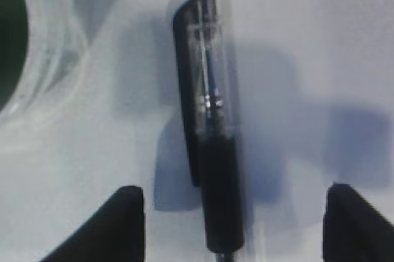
I need the approach-axis distance from the fingertips to the pen at pixel (x=209, y=133). Answer in a sentence.
Answer:
Counting only the direction the gripper points, the pen at pixel (x=209, y=133) is ahead of the jaw tips by 9 mm.
aim check on the pen at pixel (x=209, y=133), tolerance 48 mm
Answer:
yes
